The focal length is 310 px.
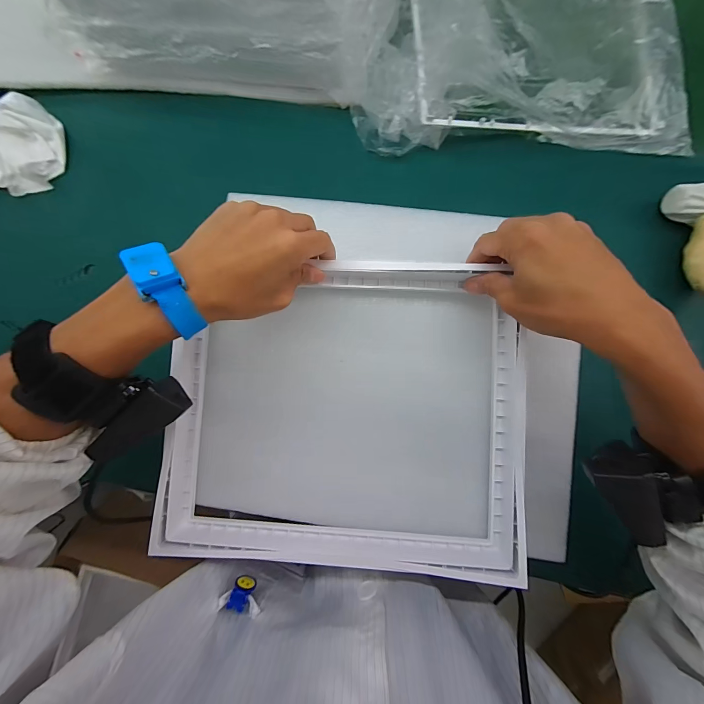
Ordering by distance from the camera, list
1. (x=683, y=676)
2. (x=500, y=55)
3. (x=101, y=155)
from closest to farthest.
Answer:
1. (x=683, y=676)
2. (x=500, y=55)
3. (x=101, y=155)

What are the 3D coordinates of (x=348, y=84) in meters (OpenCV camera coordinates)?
(-0.004, -0.285, 0.331)

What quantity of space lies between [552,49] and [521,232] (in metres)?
0.236

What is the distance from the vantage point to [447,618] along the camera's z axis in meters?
0.260

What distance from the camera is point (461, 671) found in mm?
220

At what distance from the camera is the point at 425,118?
0.311 m

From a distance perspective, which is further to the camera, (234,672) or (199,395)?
(199,395)

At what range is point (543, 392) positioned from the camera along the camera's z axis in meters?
0.322

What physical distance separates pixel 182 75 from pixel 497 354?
0.449 metres

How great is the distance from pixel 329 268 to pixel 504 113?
0.233 meters

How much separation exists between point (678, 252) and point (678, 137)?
120 mm

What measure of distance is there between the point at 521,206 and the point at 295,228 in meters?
0.309

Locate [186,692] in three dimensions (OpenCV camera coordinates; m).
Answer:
(-0.105, 0.217, 0.199)

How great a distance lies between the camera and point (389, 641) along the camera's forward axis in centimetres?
23.1

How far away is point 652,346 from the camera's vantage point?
0.184 metres

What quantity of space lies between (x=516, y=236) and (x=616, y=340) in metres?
0.094

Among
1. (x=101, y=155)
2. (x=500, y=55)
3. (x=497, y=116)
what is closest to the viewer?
(x=500, y=55)

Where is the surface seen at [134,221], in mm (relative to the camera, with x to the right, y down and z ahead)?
(-249, -150, 357)

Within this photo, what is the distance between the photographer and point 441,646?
234 mm

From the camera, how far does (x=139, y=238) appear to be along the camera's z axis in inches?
14.21

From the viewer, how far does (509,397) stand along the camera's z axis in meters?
0.286

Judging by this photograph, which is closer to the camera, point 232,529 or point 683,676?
point 683,676
